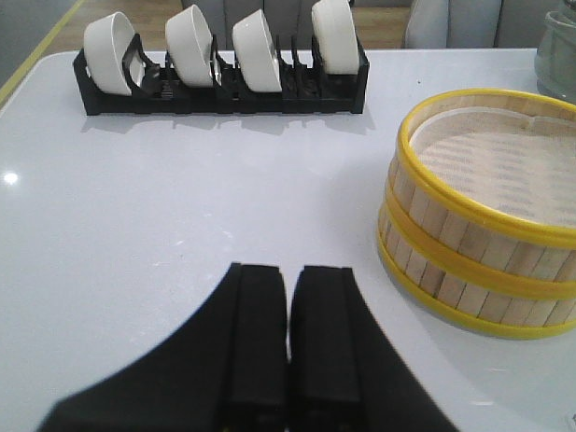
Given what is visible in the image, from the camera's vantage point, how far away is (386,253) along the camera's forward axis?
0.456m

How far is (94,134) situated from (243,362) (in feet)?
2.015

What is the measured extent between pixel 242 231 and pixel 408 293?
18.2cm

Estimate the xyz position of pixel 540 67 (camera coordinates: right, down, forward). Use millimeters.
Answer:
(410, -241, 738)

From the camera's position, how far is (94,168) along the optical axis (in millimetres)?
568

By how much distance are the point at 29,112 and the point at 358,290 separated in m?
0.696

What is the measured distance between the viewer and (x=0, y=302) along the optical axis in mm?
419

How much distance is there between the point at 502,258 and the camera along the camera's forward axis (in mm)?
351

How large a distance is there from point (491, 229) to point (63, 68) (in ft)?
2.368

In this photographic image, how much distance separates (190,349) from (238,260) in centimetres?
38.6

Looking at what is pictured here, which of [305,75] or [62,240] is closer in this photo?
[62,240]

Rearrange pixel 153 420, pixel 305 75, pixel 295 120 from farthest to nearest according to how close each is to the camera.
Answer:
pixel 305 75, pixel 295 120, pixel 153 420

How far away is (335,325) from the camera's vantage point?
9.2 cm

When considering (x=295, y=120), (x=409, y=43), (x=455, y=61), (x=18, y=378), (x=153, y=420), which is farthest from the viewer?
(x=409, y=43)

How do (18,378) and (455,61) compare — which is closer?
(18,378)

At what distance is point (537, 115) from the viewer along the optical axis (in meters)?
0.477

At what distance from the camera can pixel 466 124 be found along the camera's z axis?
477mm

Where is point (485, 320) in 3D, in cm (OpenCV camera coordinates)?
(17.0, 9.0, 40.1)

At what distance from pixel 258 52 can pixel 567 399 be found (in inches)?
20.29

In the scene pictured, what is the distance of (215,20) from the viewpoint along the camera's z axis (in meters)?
1.394

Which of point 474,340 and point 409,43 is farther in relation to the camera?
point 409,43

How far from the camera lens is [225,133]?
63.6 cm

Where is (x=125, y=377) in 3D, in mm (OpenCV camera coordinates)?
(-25, 25, 72)
